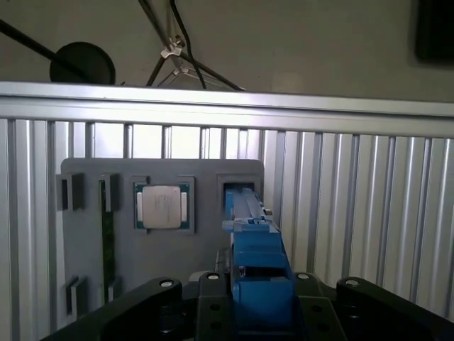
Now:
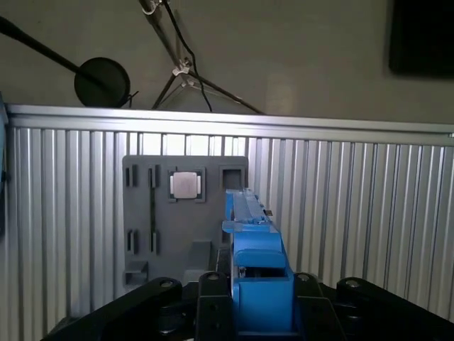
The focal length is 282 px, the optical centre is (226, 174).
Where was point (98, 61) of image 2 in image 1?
[77, 46]
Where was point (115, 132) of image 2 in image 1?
[50, 121]
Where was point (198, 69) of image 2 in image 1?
[194, 53]
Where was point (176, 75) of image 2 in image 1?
[165, 58]
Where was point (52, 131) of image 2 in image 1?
out of view
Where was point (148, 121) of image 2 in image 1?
[103, 104]
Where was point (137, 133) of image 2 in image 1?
[86, 122]
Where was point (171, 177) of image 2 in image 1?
[138, 194]
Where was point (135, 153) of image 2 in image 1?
[82, 156]
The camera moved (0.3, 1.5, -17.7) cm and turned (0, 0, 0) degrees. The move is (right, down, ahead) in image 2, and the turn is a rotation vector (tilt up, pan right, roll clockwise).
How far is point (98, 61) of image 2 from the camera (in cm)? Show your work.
In image 1: (77, 46)
Lens distortion: small
Without the rotation = (77, 46) rotated by (0, 0, 0) degrees = (77, 46)
Disparity in x = 77 - 98 = -21 px
Pixels from centre = 77 - 226 = -149 px
Depth = (focal length × move right - pixels from centre × move ahead) / disparity = (282 × 0.3 - (-149) × (-17.7)) / (-21) = (84.6 - 2637.3) / (-21) = -2552.7 / (-21) = 121.6 cm
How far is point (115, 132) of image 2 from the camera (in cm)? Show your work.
In image 1: (50, 121)
Lens distortion: small
Without the rotation = (50, 121) rotated by (0, 0, 0) degrees = (50, 121)
Disparity in x = 50 - 115 = -65 px
Pixels from centre = 50 - 226 = -176 px
Depth = (focal length × move right - pixels from centre × move ahead) / disparity = (282 × 0.3 - (-176) × (-17.7)) / (-65) = (84.6 - 3115.2) / (-65) = -3030.6 / (-65) = 46.6 cm
